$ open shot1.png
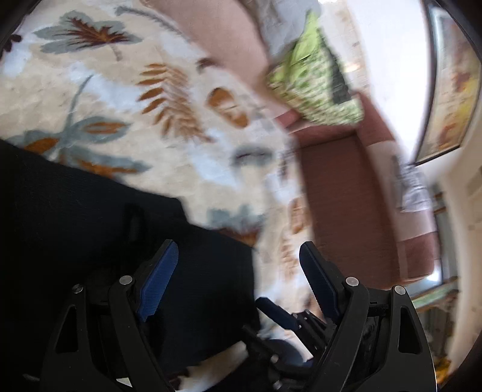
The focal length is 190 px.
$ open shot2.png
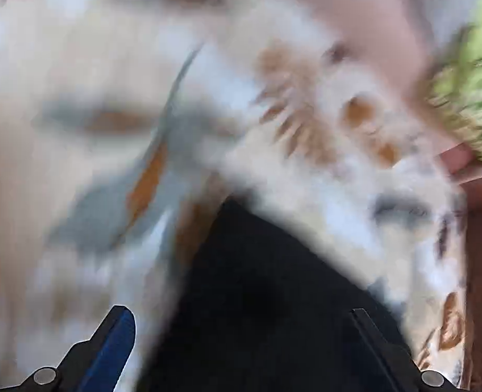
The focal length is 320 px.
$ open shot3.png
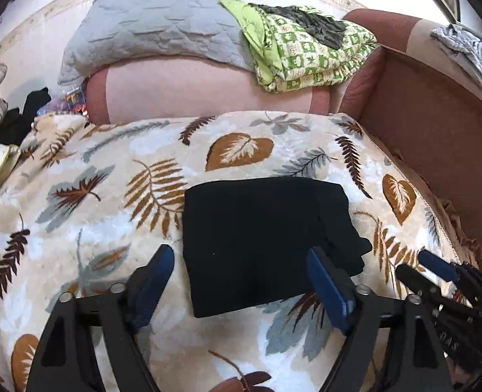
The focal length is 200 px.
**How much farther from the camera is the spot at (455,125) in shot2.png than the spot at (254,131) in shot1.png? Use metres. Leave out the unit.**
0.107

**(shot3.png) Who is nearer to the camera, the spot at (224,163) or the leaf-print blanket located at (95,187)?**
leaf-print blanket located at (95,187)

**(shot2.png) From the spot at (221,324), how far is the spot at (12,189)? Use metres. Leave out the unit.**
0.128

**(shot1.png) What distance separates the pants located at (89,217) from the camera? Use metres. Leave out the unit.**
0.092

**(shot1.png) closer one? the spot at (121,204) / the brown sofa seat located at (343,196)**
spot at (121,204)

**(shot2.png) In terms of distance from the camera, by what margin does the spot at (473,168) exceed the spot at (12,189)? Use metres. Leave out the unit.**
0.556

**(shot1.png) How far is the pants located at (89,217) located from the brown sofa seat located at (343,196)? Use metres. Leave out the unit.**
0.796

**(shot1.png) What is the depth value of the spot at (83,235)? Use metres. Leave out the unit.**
0.085

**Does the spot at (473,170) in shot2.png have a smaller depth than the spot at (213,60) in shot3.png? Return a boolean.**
False

